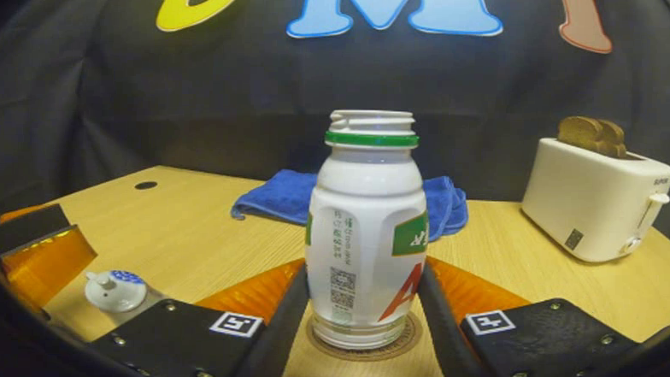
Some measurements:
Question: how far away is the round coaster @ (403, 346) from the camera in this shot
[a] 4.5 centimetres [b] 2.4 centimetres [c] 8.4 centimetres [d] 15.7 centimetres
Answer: [d]

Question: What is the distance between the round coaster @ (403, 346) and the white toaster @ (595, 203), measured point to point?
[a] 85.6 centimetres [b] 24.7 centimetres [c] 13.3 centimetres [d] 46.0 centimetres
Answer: [b]

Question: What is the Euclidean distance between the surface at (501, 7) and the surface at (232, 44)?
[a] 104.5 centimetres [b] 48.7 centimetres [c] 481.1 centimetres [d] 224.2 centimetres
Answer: [b]

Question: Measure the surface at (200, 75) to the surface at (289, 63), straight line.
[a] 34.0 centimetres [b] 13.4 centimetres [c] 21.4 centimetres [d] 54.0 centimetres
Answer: [c]

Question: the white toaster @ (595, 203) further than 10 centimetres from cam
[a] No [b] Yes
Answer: [b]

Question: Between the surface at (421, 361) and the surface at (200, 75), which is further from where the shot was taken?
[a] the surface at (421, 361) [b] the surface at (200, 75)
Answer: [b]

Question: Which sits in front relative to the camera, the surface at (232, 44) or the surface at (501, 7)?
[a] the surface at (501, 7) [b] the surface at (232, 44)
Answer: [a]

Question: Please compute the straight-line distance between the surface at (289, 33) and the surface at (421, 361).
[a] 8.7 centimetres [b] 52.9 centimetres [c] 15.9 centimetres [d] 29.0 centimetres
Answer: [b]

